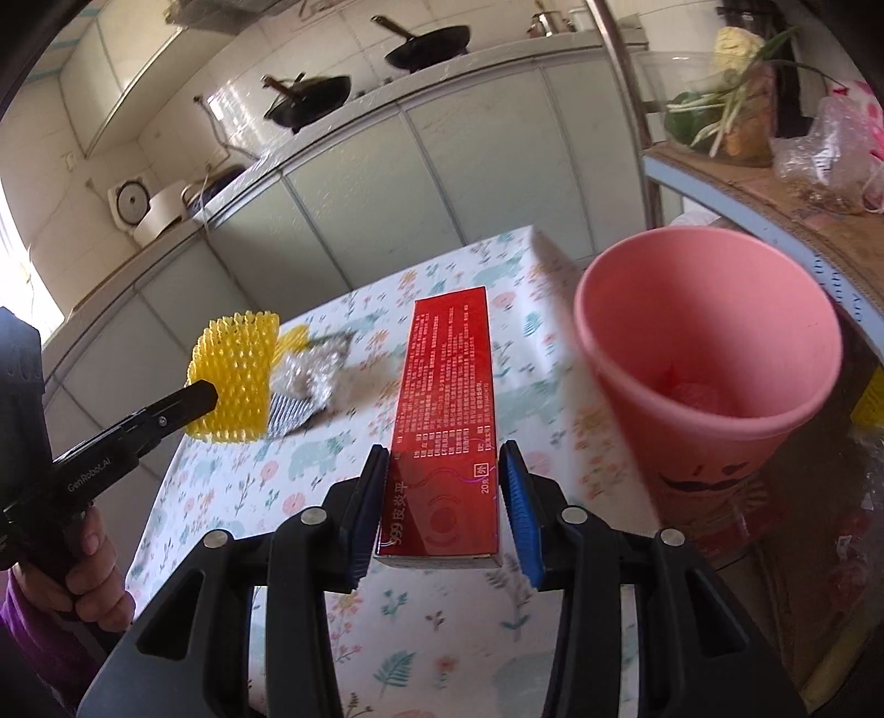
Question: In terms of width, is the red box at [440, 495] smaller than 20 mm?
A) No
B) Yes
Answer: A) No

Question: In the wrist camera image, does the pink bin at [710, 340] need to be moved right or left to be at the red box at [440, 495]?
A) right
B) left
Answer: B) left

Question: is the pink bin at [710, 340] down or up from the red box at [440, 495] in the photo? select one
A) up
B) down
Answer: A) up

Question: quick depth q: does the red box at [440, 495] need to go farther from the cam or closer to the cam to get to the pink bin at [710, 340]?
A) closer
B) farther
Answer: B) farther

